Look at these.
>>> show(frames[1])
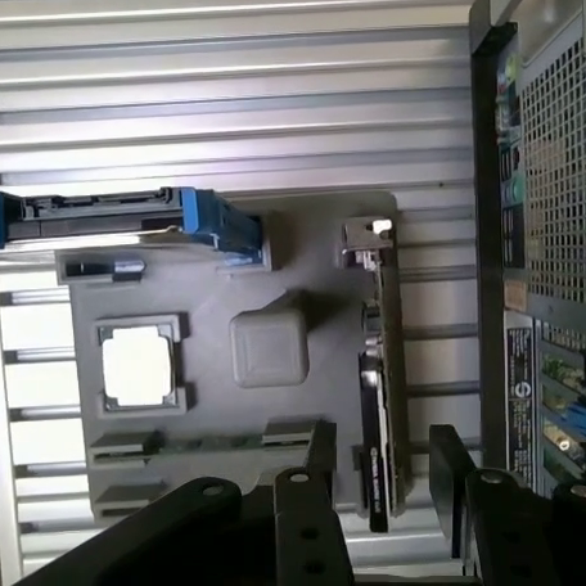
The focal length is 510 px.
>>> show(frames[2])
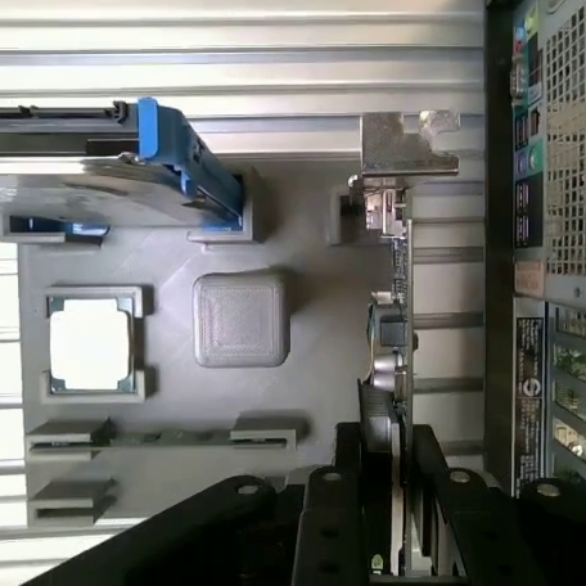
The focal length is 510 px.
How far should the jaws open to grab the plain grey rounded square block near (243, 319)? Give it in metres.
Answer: 0.029m
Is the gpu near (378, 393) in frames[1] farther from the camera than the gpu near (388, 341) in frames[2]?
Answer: yes
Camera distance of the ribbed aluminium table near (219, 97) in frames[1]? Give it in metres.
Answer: 0.335m
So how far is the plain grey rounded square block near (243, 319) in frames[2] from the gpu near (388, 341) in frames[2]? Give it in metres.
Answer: 0.045m
